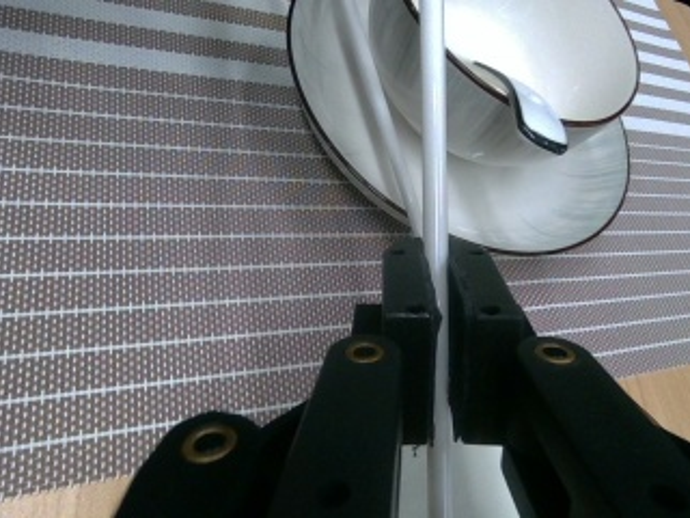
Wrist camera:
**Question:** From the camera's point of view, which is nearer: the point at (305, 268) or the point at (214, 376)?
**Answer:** point at (214, 376)

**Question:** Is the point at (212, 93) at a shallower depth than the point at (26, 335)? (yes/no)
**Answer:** No.

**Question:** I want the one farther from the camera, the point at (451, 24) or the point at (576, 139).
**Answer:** point at (451, 24)

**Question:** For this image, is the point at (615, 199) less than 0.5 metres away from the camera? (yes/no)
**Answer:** Yes.

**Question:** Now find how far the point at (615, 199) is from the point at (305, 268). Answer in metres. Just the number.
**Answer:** 0.149

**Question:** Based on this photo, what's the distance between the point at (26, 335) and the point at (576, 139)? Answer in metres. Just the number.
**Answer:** 0.194

